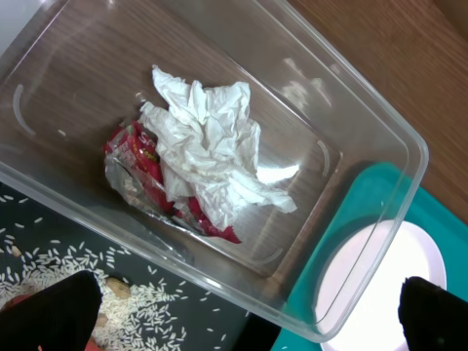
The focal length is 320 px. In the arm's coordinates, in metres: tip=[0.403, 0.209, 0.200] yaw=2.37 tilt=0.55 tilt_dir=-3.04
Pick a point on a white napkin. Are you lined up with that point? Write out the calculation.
White napkin: at (207, 133)
Spot straight below the gripper: (170, 208)
Gap right in the picture ≈ 0.030 m
Gap up in the picture ≈ 0.063 m
Picture right, in the arm's axes = (cos(yaw), sin(yaw)) = (cos(2.37), sin(2.37)) = (-0.717, 0.697)
Picture up, in the arm's axes = (-sin(yaw), cos(yaw)) = (-0.697, -0.717)
Move = gap right × picture right + gap up × picture up = 0.030 × (-0.717, 0.697) + 0.063 × (-0.697, -0.717) = (-0.065, -0.024) m
New position = tip + move = (0.403, 0.209) + (-0.065, -0.024) = (0.338, 0.185) m
Length of the move = √((-0.065)² + (-0.024)²) = 0.069 m
Lined up (within 0.02 m)? 0.069 ≥ 0.02, so no
